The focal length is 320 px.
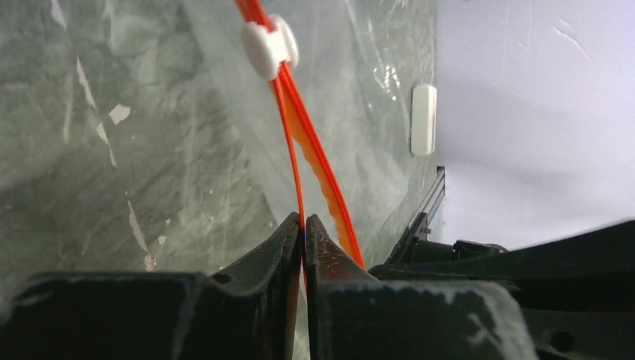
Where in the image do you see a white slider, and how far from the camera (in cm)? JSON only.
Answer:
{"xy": [269, 49], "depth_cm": 12.1}

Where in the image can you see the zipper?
(314, 161)

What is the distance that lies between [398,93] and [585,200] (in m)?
0.46

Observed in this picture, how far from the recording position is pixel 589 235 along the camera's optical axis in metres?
0.14

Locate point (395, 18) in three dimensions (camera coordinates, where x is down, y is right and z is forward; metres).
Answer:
(-0.200, 0.096, 0.394)

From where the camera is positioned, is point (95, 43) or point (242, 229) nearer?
point (95, 43)

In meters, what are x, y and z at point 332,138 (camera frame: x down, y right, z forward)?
(-0.038, 0.014, 0.286)

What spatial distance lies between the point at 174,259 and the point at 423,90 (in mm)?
418

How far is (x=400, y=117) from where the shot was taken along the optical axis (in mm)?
438

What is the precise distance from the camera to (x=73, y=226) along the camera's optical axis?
0.400 feet

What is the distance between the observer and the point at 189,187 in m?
0.16

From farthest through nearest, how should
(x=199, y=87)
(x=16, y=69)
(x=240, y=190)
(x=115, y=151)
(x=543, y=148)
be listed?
(x=543, y=148) → (x=240, y=190) → (x=199, y=87) → (x=115, y=151) → (x=16, y=69)

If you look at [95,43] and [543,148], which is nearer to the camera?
[95,43]

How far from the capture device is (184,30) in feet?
0.51

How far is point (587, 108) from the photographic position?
1.810ft

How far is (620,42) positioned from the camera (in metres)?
0.50

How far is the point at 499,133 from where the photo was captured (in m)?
0.64

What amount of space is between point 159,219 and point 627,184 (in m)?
0.74
